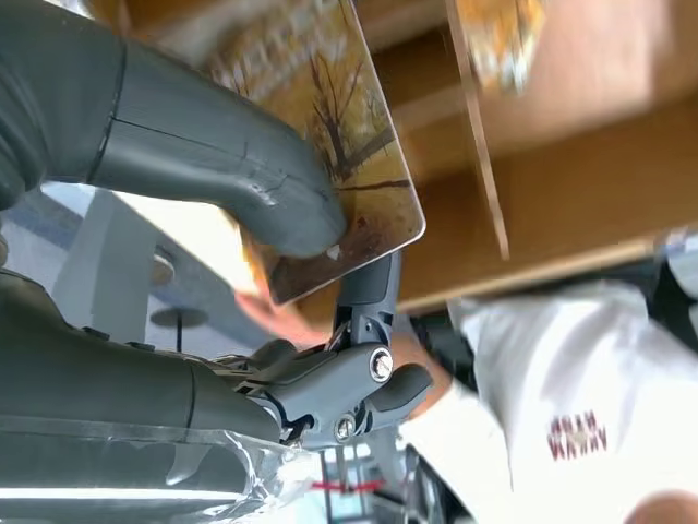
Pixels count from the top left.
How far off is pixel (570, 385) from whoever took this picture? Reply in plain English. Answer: Around 0.740 m.
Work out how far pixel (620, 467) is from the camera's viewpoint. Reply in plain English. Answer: Approximately 0.689 m.
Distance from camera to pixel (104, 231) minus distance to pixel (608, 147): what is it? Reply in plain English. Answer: Looks like 1.047 m.
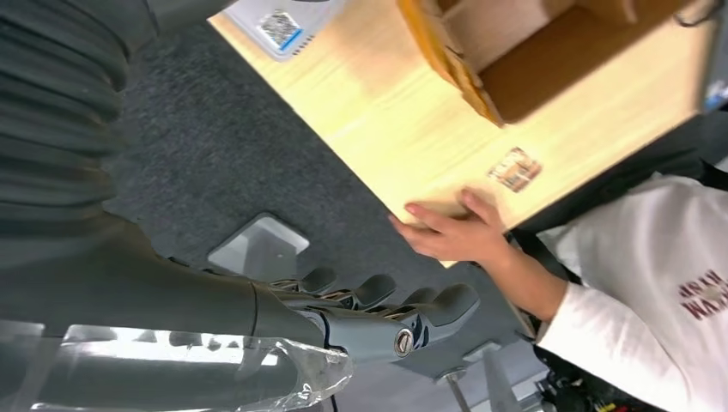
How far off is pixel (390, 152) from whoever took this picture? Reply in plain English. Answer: Around 0.418 m.
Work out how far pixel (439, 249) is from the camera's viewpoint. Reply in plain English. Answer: Approximately 0.521 m.
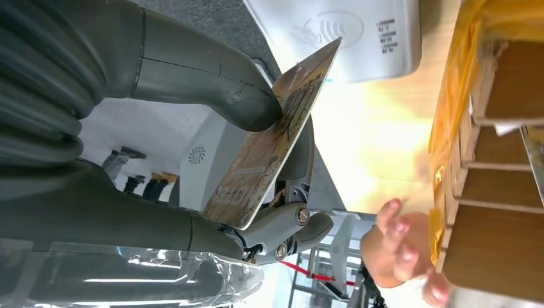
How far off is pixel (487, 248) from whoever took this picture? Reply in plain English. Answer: Around 0.193 m.
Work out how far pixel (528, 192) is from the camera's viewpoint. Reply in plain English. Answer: Approximately 0.138 m.
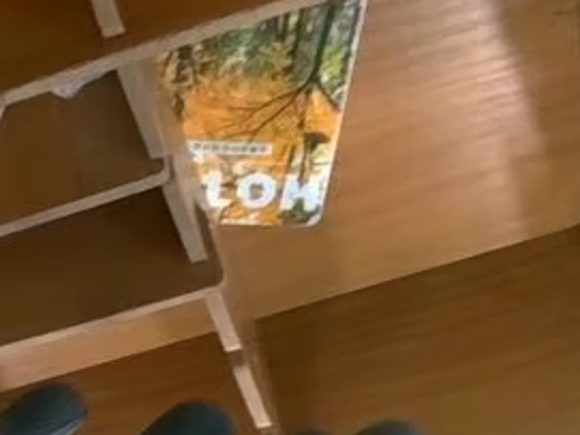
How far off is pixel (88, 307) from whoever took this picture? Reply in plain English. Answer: Around 0.188 m.
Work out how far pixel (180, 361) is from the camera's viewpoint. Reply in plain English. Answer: Approximately 0.262 m.
